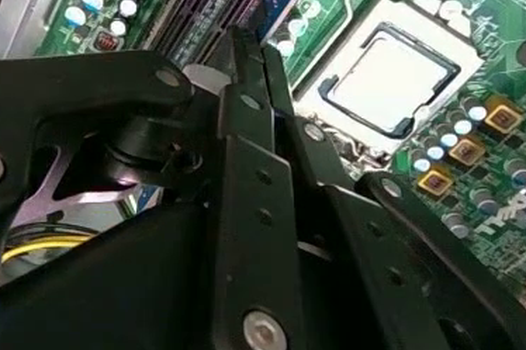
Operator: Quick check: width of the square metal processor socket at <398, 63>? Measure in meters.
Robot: 0.055 meters
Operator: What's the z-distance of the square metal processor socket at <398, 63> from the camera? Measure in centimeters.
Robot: 20.0 centimeters
